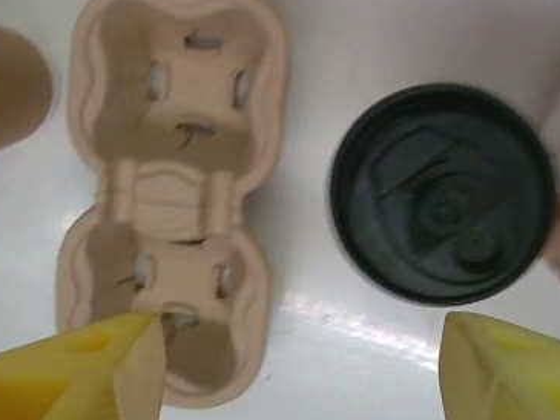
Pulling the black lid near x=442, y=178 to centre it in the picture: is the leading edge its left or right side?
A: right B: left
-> B
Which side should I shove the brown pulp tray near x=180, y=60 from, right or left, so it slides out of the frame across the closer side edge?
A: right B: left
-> A
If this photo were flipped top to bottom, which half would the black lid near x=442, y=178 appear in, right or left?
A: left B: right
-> B
